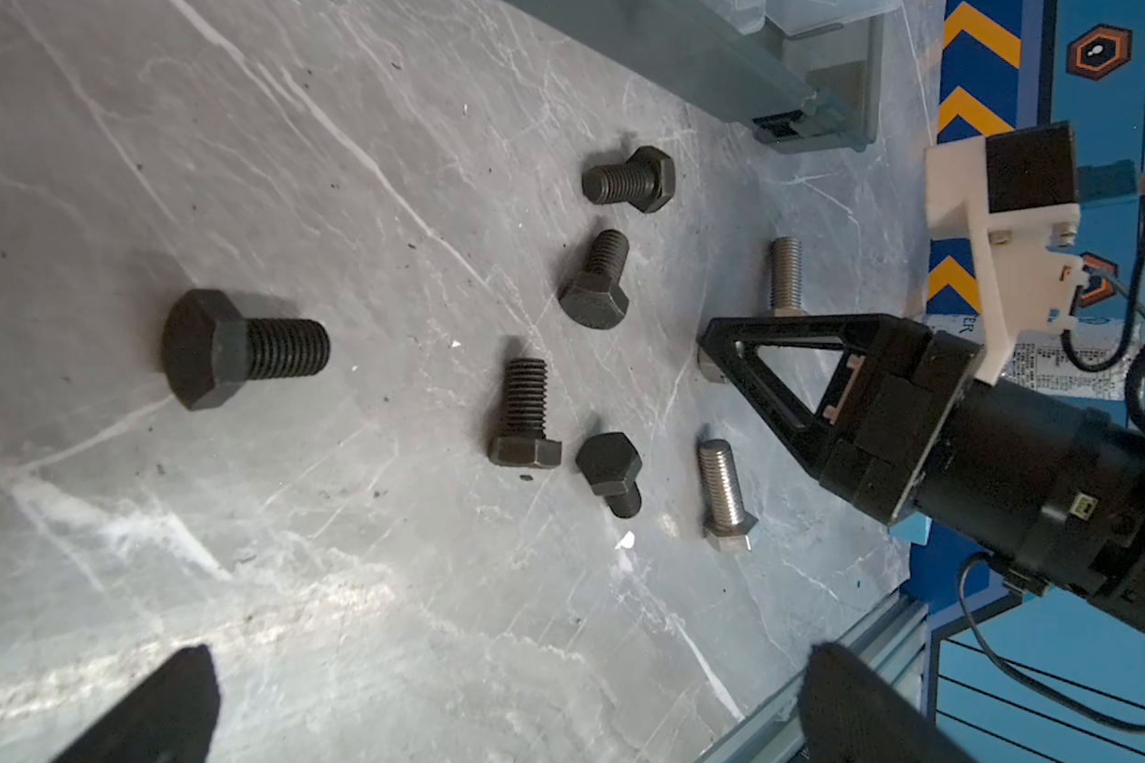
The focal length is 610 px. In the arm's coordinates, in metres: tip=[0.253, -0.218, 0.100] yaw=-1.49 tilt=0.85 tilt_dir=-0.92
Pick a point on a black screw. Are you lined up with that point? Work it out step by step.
Black screw: pixel (221, 348)
Where the gripper would land if it went straight down: (265, 530)
Gap right in the image ~ -0.017 m
Gap up in the image ~ 0.047 m
Image right, in the arm's axes = (cos(yaw), sin(yaw)) = (cos(-1.49), sin(-1.49)) = (0.081, -0.997)
Image up, in the arm's axes = (-sin(yaw), cos(yaw)) = (0.997, 0.081)
Move = gap right * image right + gap up * image up = -0.017 * (0.081, -0.997) + 0.047 * (0.997, 0.081) = (0.045, 0.021) m
Goal = tip + move = (0.253, -0.218) + (0.045, 0.021) = (0.298, -0.197) m
Distance to move = sqrt(0.045**2 + 0.021**2) = 0.050 m
Lined up (within 0.02 m)? 0.050 >= 0.02, so no
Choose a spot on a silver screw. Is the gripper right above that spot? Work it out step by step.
Silver screw: pixel (730, 522)
Where the gripper would land if it went straight down: (265, 530)
Gap right in the image ~ 0.223 m
Gap up in the image ~ -0.048 m
Image right, in the arm's axes = (cos(yaw), sin(yaw)) = (cos(-1.49), sin(-1.49)) = (0.081, -0.997)
Image up, in the arm's axes = (-sin(yaw), cos(yaw)) = (0.997, 0.081)
Move = gap right * image right + gap up * image up = 0.223 * (0.081, -0.997) + (-0.048) * (0.997, 0.081) = (-0.030, -0.226) m
Goal = tip + move = (0.253, -0.218) + (-0.030, -0.226) = (0.223, -0.444) m
Distance to move = sqrt((-0.030)**2 + (-0.226)**2) = 0.228 m
Lined up (within 0.02 m)? 0.228 >= 0.02, so no
